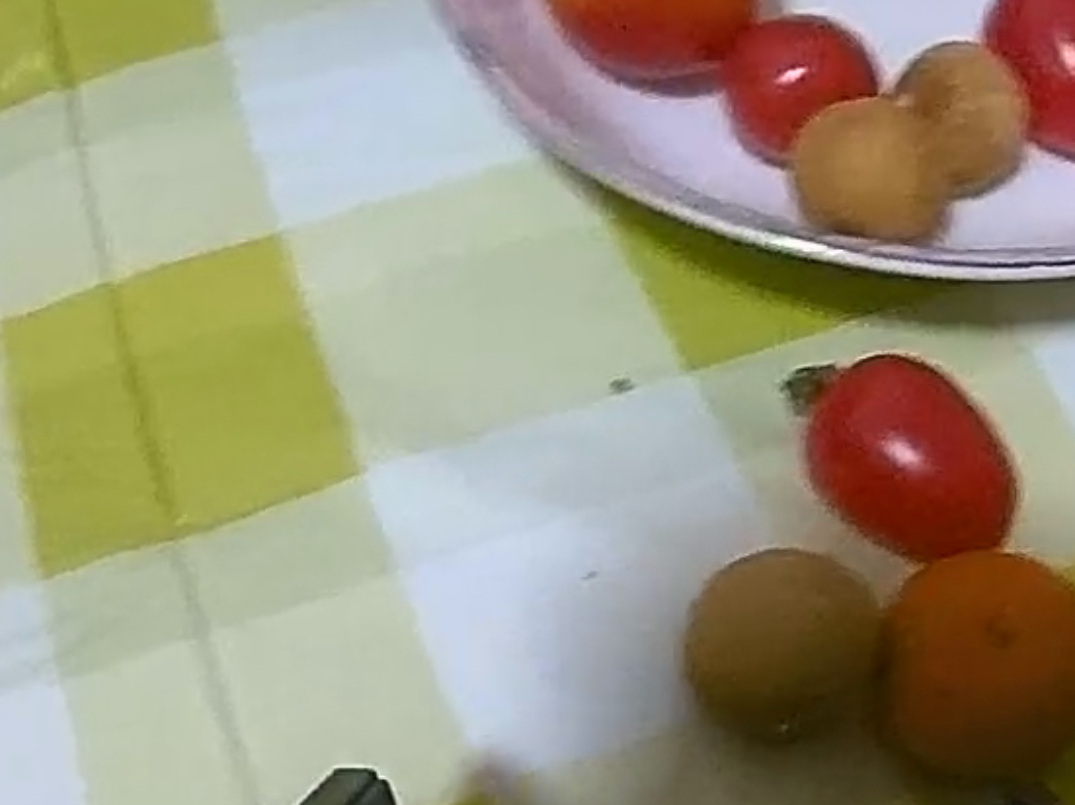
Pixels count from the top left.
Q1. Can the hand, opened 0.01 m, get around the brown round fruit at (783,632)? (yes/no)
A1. no

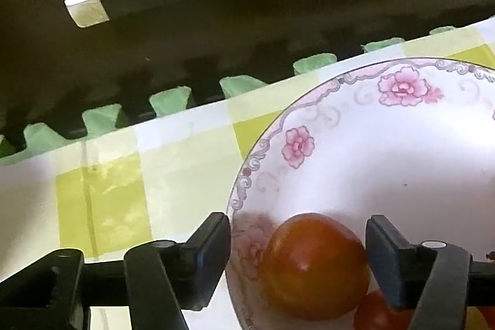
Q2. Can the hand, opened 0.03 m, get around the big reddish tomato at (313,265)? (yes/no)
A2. no

